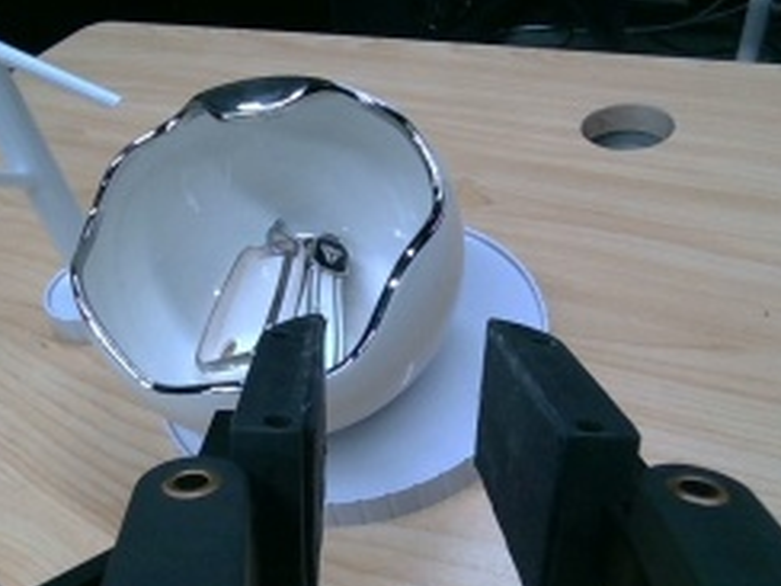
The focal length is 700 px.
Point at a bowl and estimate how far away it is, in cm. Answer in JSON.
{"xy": [276, 216], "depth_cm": 30.9}
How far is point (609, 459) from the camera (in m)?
0.07
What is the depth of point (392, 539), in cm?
24.5
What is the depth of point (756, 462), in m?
0.24
